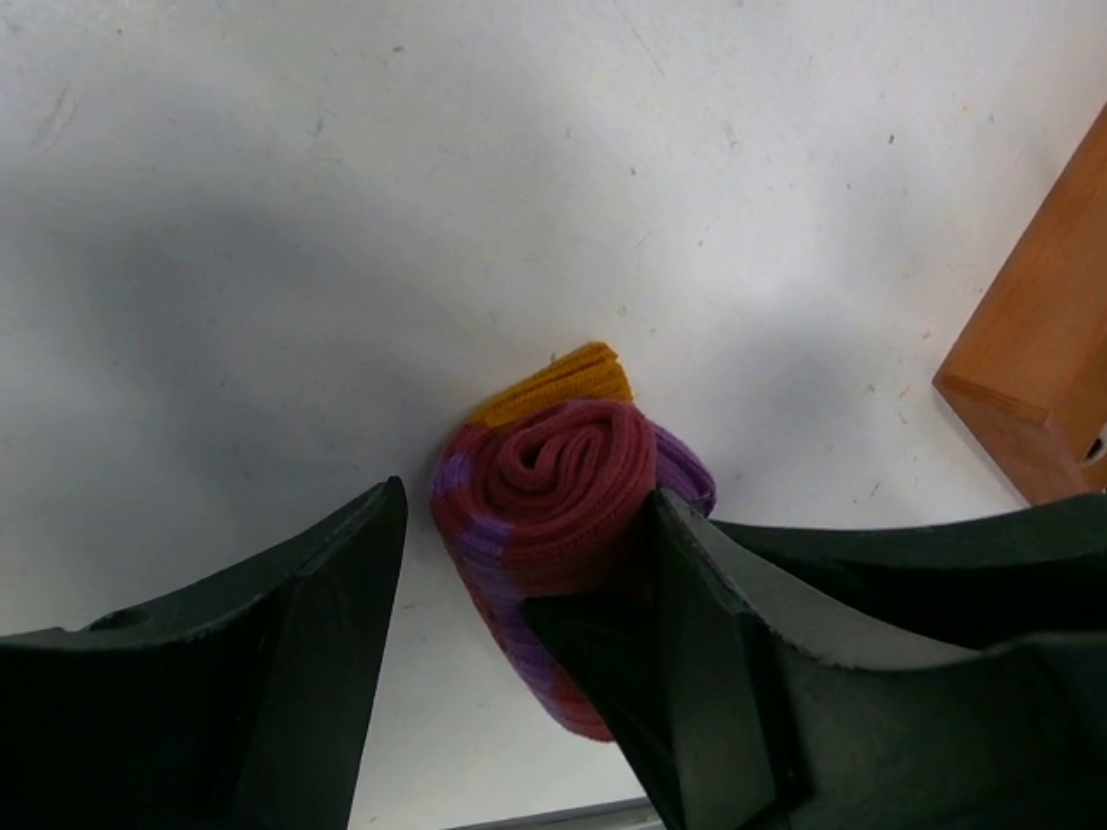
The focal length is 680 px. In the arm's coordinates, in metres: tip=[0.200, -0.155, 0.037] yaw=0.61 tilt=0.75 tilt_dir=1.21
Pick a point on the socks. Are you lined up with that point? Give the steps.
Socks: pixel (563, 502)
Going straight down, the gripper lands at: (500, 480)
Offset right in the picture ≈ 0.008 m
Offset up in the picture ≈ -0.002 m
Picture right, in the arm's axes = (cos(yaw), sin(yaw)) = (cos(0.61), sin(0.61)) = (0.820, 0.573)
Picture up, in the arm's axes = (-sin(yaw), cos(yaw)) = (-0.573, 0.820)
Move = offset right × picture right + offset up × picture up = 0.008 × (0.820, 0.573) + (-0.002) × (-0.573, 0.820) = (0.008, 0.003) m
Goal = tip + move = (0.200, -0.155) + (0.008, 0.003) = (0.208, -0.152) m
Distance to move = √(0.008² + 0.003²) = 0.009 m
Lined up (within 0.02 m)? 0.009 < 0.02, so yes
